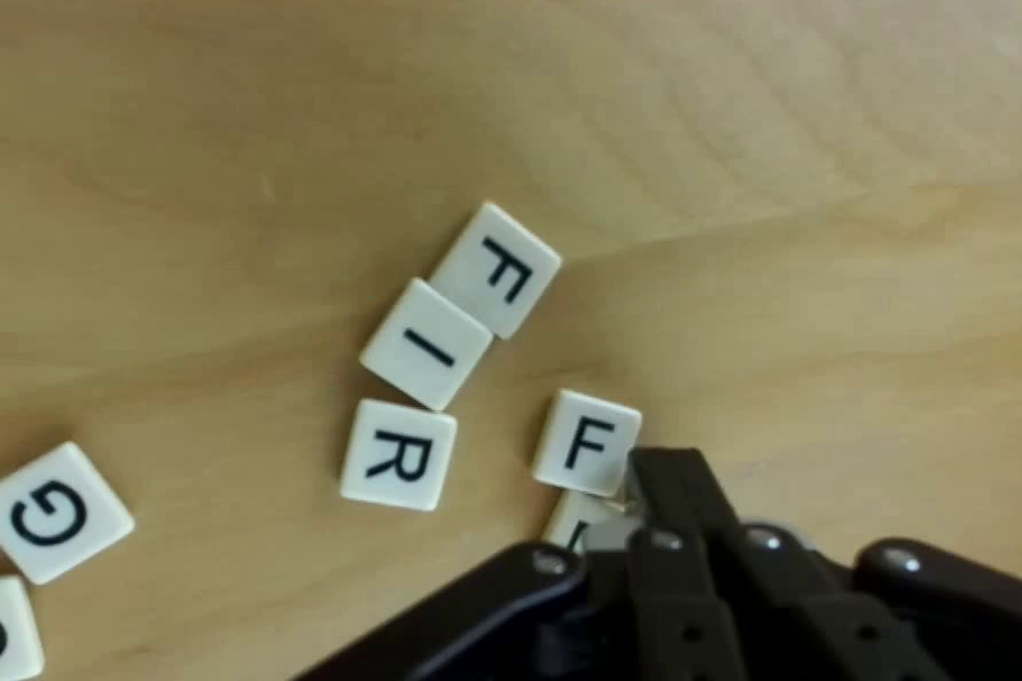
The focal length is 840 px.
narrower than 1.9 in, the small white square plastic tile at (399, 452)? Yes
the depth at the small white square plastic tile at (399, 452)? About 15.7 cm from the camera.
